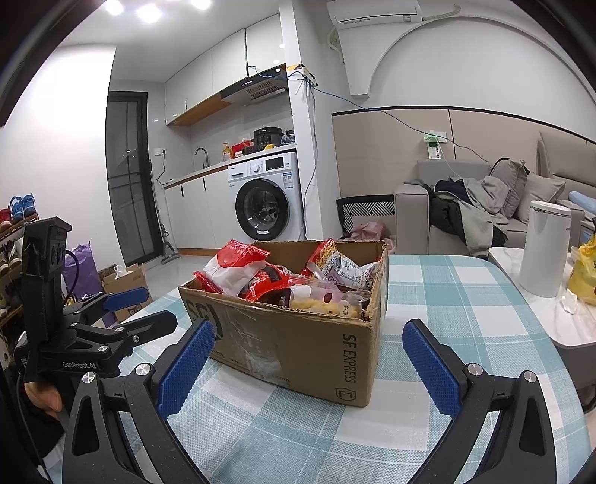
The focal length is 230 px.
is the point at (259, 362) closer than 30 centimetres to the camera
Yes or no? yes
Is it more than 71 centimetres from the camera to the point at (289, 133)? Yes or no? yes
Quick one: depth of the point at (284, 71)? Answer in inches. That's 61.0 inches.
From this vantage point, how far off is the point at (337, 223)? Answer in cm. It's about 211.7 centimetres away.
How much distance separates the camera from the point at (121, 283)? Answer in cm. Approximately 113.2 centimetres.
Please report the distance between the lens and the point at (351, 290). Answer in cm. Close to 18.6 centimetres.
